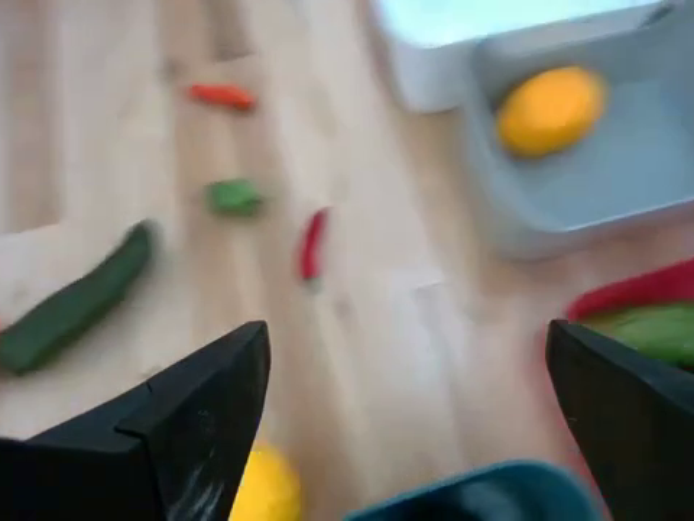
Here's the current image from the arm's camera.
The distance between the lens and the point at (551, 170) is 351 millimeters.
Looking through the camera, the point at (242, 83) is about 395 millimeters away.
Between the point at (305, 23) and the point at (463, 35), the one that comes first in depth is the point at (463, 35).
